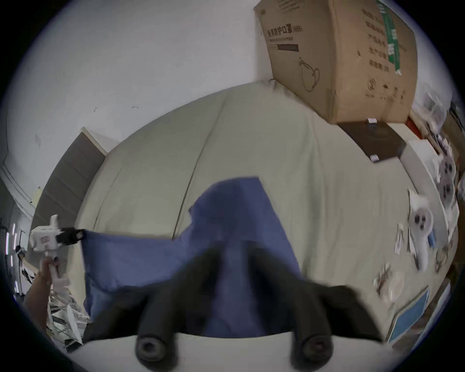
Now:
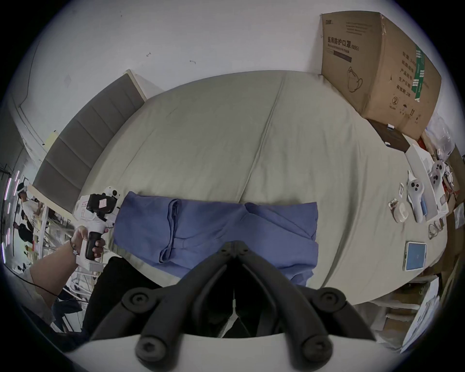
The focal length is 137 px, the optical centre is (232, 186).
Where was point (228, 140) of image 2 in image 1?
[148, 227]
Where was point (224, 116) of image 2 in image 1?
[149, 185]
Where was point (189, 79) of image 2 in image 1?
[139, 125]
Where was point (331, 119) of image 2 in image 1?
[280, 151]
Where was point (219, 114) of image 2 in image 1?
[147, 182]
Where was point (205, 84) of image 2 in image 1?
[149, 131]
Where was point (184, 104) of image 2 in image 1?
[126, 166]
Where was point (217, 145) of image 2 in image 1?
[140, 234]
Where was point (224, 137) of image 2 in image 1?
[145, 221]
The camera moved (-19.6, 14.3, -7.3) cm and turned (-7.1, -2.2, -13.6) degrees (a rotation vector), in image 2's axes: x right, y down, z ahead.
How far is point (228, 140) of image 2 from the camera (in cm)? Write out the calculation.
In image 1: (148, 227)
Lens distortion: too large to triangulate
Depth by eye ~ 37.3 cm
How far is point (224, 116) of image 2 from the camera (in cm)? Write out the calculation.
In image 1: (149, 185)
Lens distortion: too large to triangulate
Depth by eye ~ 44.7 cm
